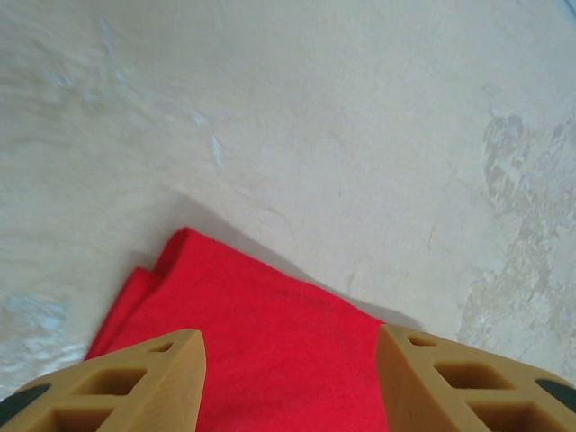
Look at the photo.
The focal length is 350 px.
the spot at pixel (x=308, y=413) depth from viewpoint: 0.205 m
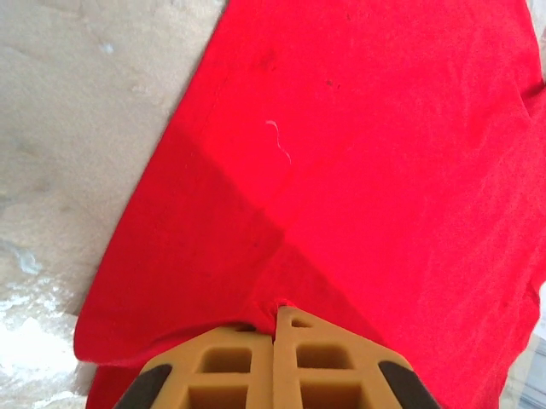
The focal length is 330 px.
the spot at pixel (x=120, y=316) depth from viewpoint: 0.132 m
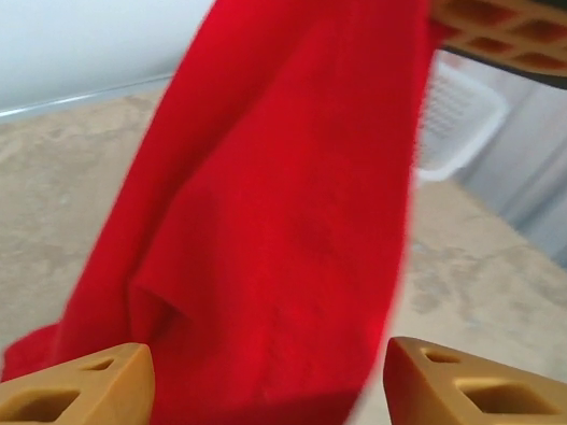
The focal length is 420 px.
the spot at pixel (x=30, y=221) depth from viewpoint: 0.424 m
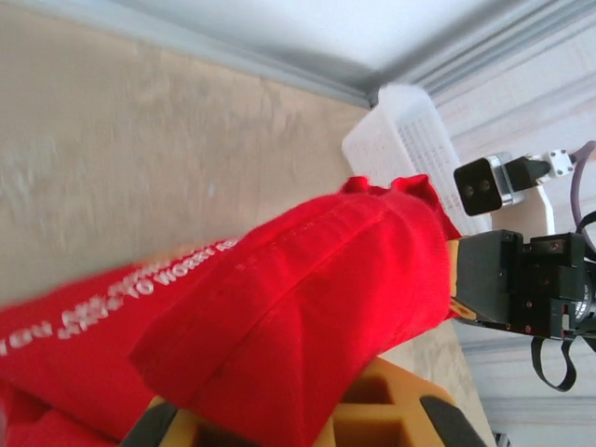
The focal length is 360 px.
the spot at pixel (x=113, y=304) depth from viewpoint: 0.241 m
